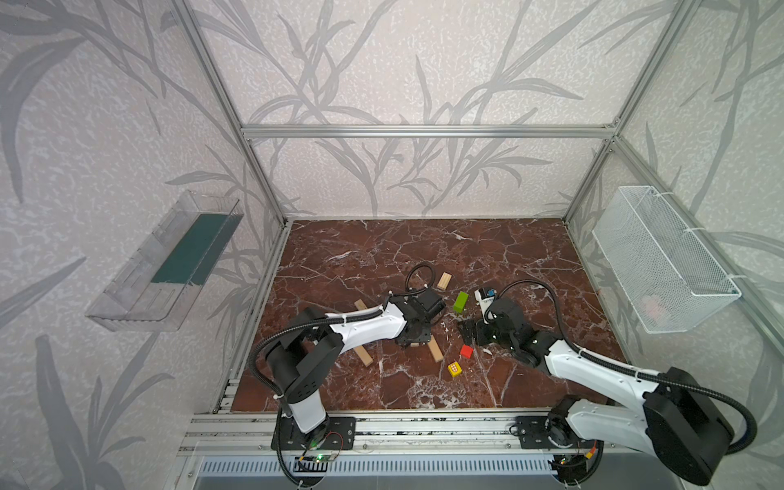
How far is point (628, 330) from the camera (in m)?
0.952
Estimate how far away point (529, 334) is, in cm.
67.3
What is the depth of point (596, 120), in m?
0.967
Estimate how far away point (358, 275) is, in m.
1.067
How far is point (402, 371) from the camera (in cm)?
85.8
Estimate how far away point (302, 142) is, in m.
1.017
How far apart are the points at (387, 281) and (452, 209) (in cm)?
43.0
